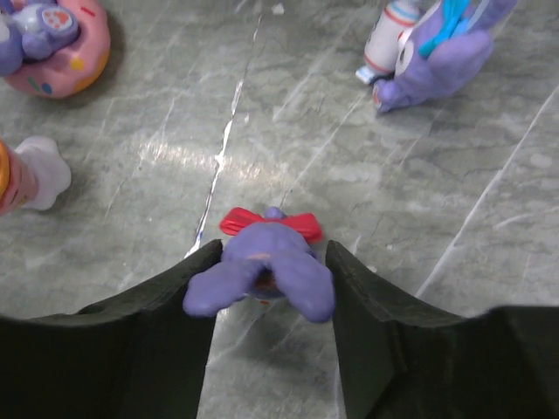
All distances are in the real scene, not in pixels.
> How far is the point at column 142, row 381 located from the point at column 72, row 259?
13.8 centimetres
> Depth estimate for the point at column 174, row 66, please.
18.3 centimetres
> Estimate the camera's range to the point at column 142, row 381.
6.9 centimetres
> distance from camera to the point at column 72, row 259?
17.8 centimetres
